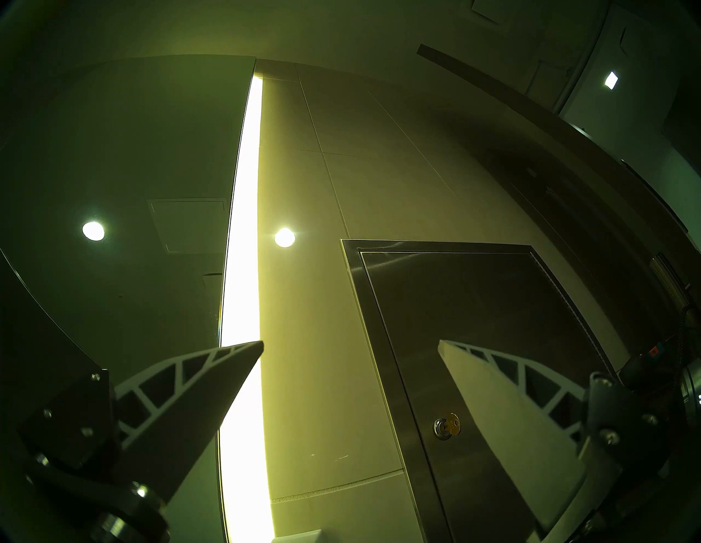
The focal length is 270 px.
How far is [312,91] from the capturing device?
0.89 metres

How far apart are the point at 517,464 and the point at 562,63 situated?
72.51 inches

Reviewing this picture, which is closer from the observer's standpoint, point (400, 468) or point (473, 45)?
point (400, 468)

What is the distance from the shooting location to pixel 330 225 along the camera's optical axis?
1.474 ft

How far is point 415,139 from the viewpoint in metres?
0.81

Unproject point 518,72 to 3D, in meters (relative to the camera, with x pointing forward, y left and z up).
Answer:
(1.126, -0.853, 1.013)

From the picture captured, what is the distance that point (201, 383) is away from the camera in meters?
0.08

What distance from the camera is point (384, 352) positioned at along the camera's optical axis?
314 millimetres

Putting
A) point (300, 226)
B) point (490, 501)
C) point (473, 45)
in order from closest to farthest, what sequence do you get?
point (490, 501) < point (300, 226) < point (473, 45)

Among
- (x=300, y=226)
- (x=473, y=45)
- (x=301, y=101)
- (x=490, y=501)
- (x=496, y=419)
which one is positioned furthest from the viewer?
(x=473, y=45)

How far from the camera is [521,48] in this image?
1.02 m

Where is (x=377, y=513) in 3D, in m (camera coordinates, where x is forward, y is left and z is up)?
(0.210, -0.025, -0.219)

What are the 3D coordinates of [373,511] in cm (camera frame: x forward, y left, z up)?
(21.0, -2.2, -21.7)

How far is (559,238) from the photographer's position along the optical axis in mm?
650

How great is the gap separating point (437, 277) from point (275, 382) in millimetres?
290

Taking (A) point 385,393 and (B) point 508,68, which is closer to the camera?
(A) point 385,393

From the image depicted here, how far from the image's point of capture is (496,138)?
1109 mm

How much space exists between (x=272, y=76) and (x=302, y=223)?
0.85 metres

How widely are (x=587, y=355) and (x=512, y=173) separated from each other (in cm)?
68.7

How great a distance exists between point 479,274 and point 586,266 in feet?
1.34

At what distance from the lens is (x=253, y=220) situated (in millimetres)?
414

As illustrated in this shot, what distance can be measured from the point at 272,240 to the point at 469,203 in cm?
48.5

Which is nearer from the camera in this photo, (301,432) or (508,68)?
(301,432)
